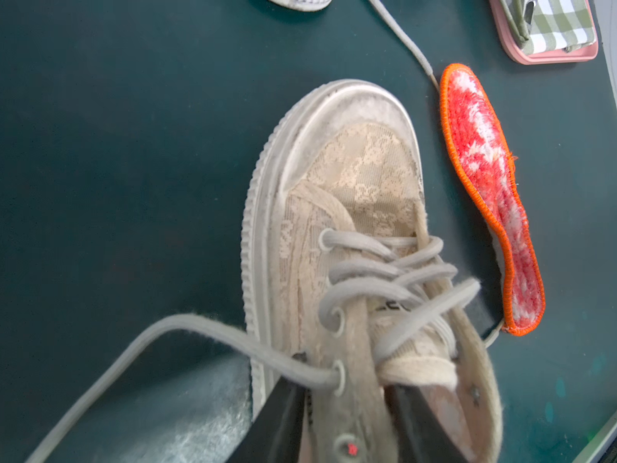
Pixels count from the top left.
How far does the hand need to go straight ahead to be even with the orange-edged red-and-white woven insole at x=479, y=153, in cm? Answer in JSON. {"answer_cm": 16.4}
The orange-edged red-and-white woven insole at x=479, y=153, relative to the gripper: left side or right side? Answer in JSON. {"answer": "right"}
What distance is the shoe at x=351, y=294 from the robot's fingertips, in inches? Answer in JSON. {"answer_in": 1.3}
